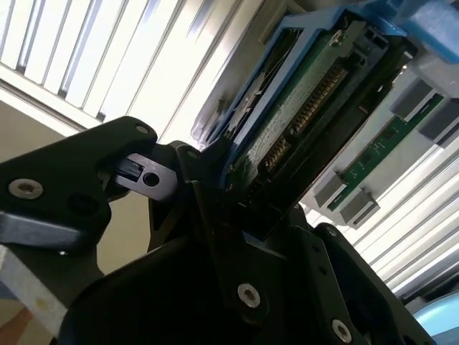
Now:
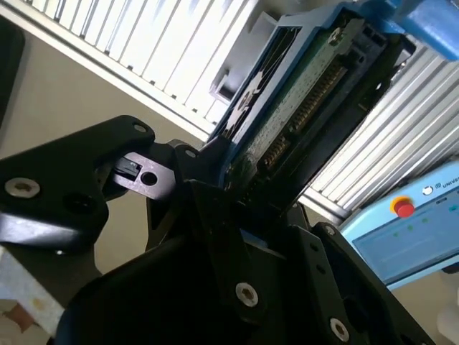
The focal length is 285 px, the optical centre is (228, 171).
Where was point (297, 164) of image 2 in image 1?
moved
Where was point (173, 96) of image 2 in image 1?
hidden
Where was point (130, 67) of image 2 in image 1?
[58, 96]
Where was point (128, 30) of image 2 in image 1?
[44, 35]
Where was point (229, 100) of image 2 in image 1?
hidden
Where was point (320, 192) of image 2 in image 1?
hidden
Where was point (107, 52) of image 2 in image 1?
[16, 71]
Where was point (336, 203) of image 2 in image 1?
hidden
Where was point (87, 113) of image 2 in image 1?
hidden
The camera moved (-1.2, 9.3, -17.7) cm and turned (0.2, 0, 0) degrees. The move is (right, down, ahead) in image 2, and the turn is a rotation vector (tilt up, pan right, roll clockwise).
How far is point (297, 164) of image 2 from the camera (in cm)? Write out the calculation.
Same point in image 1: it moved, so can't triangulate
Depth ≈ 10.4 cm
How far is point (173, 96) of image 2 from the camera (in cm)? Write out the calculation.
Same point in image 1: hidden, so can't triangulate
Depth ≈ 47.3 cm
